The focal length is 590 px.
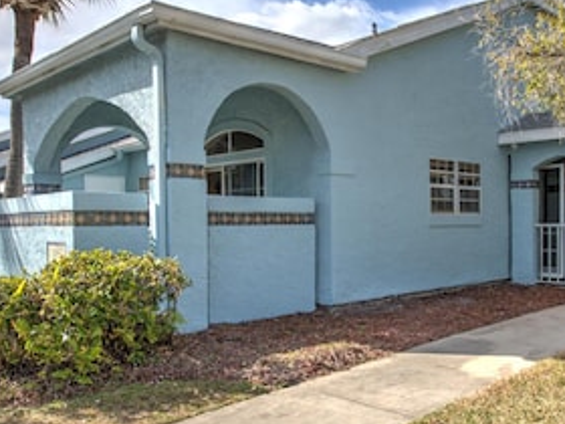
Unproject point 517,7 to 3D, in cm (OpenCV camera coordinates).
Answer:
(460, -397, 1136)

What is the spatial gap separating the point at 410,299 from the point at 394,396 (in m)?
5.58

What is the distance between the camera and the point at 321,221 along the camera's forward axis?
10.1 m

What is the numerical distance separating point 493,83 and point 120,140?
9.60 metres

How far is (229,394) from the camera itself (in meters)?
5.74

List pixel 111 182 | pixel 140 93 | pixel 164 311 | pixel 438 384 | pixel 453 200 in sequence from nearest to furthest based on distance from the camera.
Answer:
pixel 438 384 < pixel 164 311 < pixel 140 93 < pixel 453 200 < pixel 111 182

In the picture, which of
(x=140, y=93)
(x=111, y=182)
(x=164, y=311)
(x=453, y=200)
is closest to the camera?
(x=164, y=311)

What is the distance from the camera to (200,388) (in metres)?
5.95

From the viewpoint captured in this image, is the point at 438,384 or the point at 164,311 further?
the point at 164,311

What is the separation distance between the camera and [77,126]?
12.1 metres

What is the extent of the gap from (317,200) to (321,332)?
2.56 meters

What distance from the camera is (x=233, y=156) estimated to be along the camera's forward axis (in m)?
12.6

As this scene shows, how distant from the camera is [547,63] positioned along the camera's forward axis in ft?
28.8

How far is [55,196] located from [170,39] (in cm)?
265

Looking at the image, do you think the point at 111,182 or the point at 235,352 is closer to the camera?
the point at 235,352

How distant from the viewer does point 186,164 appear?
828 centimetres

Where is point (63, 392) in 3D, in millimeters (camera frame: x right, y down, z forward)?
(-2081, 1746, 5864)

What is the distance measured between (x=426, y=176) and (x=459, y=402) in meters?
6.91

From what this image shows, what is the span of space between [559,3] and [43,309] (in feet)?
26.7

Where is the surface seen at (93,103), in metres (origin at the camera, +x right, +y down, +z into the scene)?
(-3.16, -1.82, 10.52)

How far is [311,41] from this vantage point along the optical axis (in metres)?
9.29

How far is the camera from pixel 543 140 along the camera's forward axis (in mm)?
12270

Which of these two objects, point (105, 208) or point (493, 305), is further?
point (493, 305)
